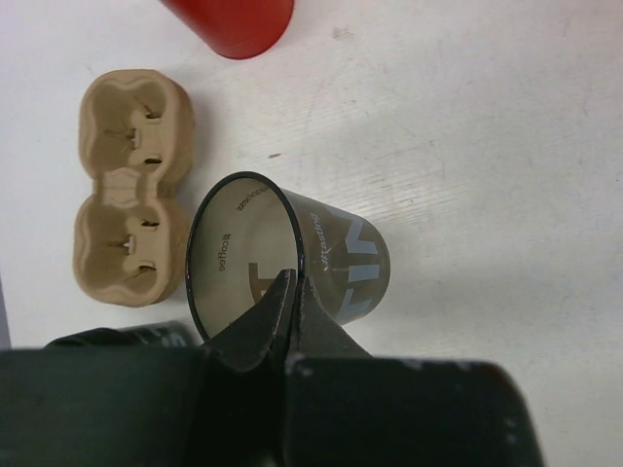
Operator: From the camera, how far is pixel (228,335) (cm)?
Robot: around 8.5 cm
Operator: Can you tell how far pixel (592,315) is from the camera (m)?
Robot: around 0.296 m
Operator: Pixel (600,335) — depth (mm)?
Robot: around 295 mm
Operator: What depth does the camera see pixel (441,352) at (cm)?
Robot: around 32.9 cm
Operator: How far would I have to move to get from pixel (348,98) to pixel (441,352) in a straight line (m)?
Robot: around 0.242 m
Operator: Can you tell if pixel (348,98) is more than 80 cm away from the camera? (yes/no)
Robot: no
